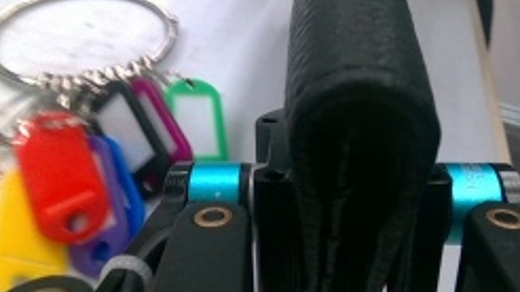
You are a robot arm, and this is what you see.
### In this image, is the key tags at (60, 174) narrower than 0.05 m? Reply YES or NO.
YES

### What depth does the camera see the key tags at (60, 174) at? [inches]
I'd say 5.6 in.

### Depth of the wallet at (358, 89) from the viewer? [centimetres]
The camera is 5.9 cm from the wallet at (358, 89).

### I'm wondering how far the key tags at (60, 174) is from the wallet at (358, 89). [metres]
approx 0.118 m

